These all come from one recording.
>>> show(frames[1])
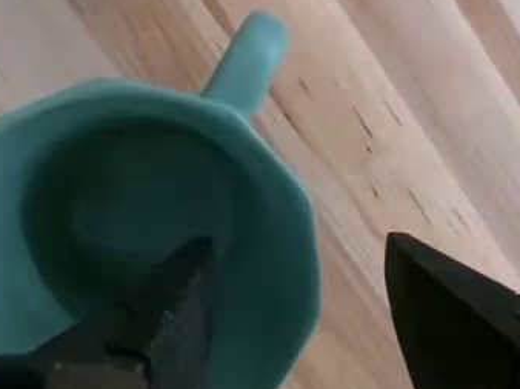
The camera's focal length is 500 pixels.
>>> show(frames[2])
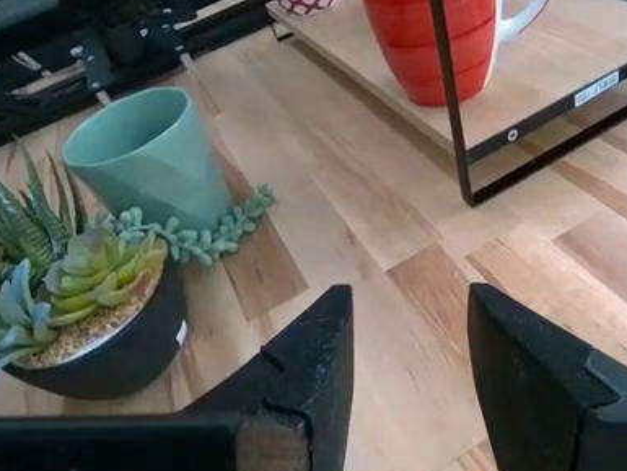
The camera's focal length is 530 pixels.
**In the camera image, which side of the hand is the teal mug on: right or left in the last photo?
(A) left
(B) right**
(A)

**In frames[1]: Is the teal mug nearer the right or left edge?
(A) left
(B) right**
(A)

